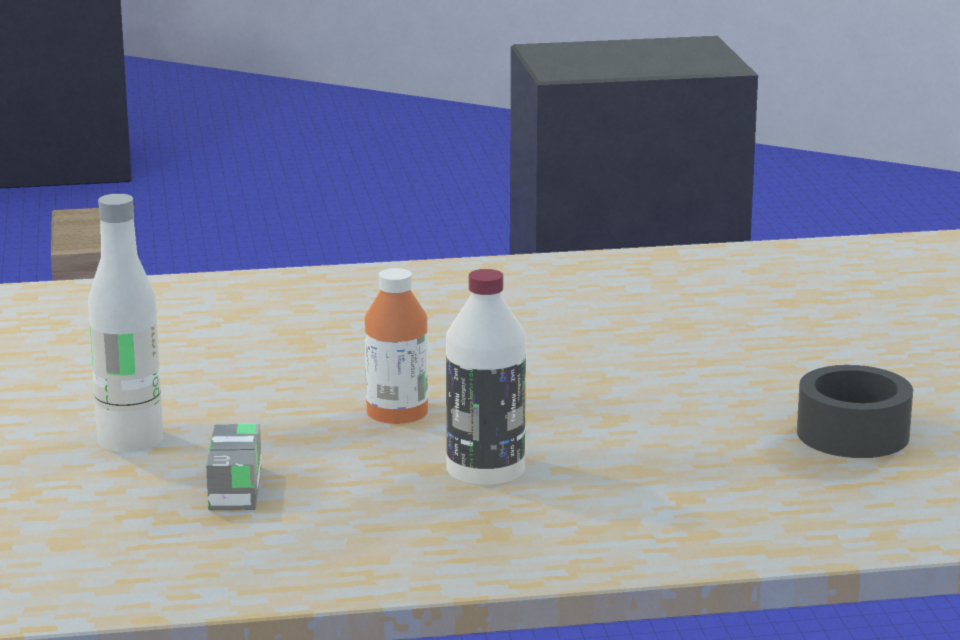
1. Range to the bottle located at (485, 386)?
1.97 meters
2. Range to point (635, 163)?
3.28 meters
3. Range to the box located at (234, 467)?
1.95 meters
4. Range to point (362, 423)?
2.13 meters
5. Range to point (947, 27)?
4.85 meters
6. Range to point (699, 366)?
2.26 meters
